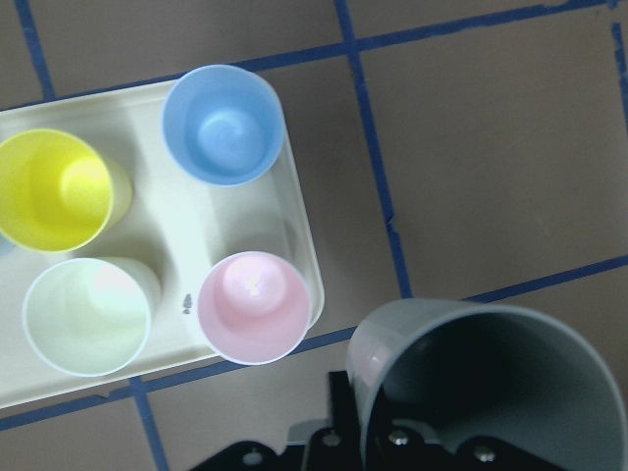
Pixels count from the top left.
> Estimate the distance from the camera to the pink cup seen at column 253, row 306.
0.359 metres
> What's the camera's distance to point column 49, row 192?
0.329 metres
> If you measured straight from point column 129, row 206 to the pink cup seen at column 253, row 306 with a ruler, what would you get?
0.124 metres
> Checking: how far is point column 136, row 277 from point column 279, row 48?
0.214 metres
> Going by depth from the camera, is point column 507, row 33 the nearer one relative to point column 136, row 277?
Nope
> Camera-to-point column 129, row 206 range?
0.353 metres
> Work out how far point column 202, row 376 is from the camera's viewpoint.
0.385 metres
